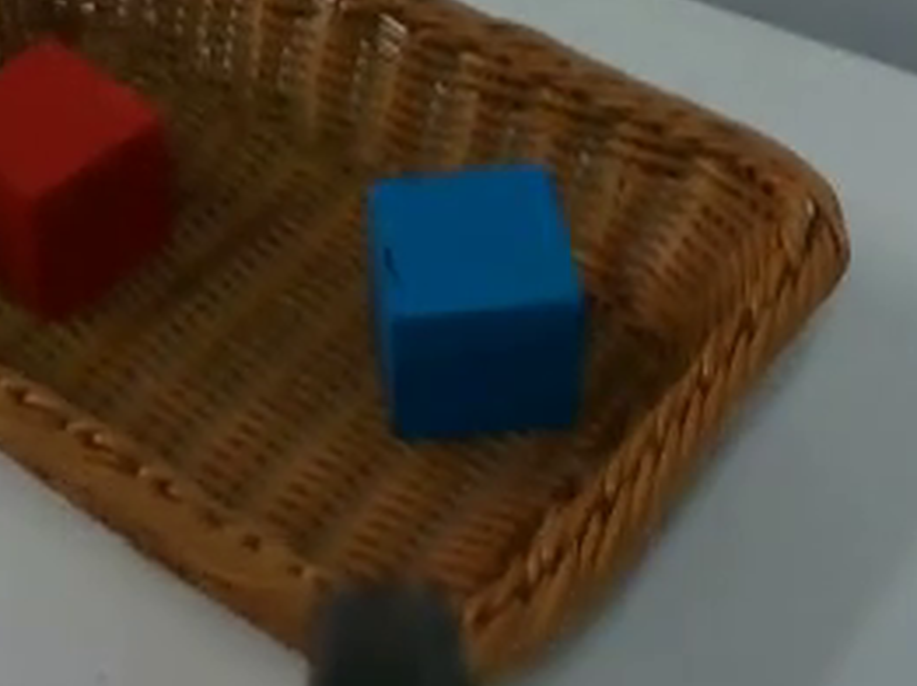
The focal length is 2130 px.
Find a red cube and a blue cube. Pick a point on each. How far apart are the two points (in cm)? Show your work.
Red cube: pixel (50, 162), depth ≈ 58.6 cm
Blue cube: pixel (477, 285), depth ≈ 54.4 cm
Gap in the image plane ≈ 11.6 cm
Depth gap = 58.6 − 54.4 = 4.2 cm
Straight-line distance = √(gap in the image plane² + depth gap²) = √(11.6² + 4.2²) = 12.3 cm
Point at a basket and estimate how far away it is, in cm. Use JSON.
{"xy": [204, 411], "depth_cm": 58.7}
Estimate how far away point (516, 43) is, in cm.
60.9
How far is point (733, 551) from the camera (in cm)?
55.9
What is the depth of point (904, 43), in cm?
72.4
